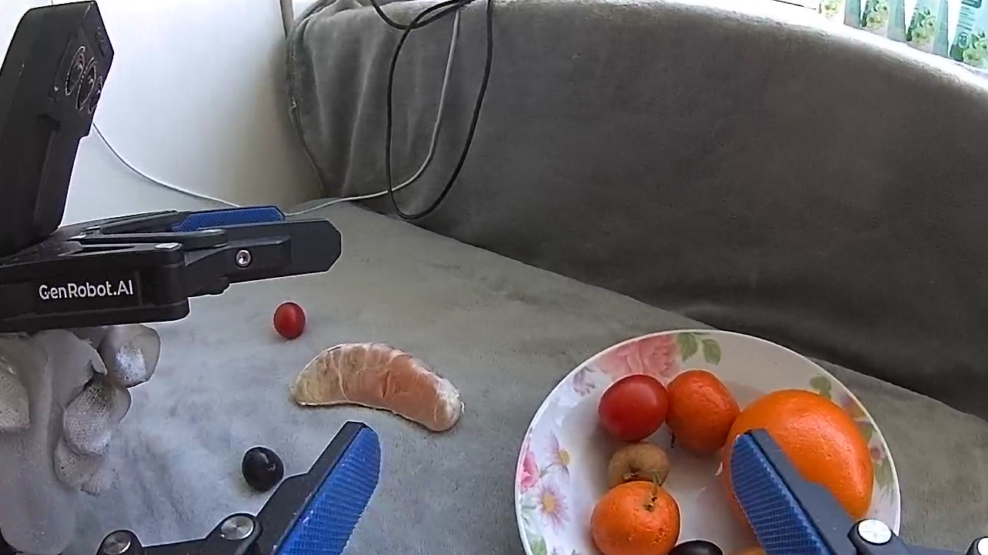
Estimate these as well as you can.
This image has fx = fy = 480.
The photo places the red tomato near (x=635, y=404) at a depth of 0.207 m.
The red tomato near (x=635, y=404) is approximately 0.033 m in width.
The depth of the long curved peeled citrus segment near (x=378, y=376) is 0.258 m.
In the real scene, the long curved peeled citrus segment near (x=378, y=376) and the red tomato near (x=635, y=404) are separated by 0.145 m, point to point.
